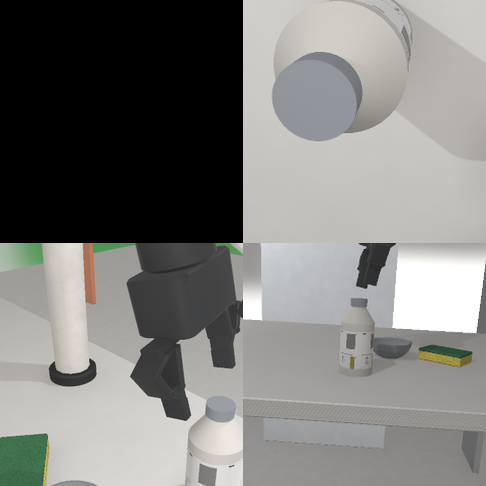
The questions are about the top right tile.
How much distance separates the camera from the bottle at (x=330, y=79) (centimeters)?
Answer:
Approximately 12.2 centimeters
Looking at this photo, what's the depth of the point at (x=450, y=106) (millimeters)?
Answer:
Approximately 263 millimeters
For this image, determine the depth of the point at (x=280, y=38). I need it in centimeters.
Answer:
Approximately 16.2 centimeters
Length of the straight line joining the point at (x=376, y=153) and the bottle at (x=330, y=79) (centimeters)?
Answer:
Approximately 17.1 centimeters
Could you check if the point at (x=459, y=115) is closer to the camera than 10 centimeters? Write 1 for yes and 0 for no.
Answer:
0
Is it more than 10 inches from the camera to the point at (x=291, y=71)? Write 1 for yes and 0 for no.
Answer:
0
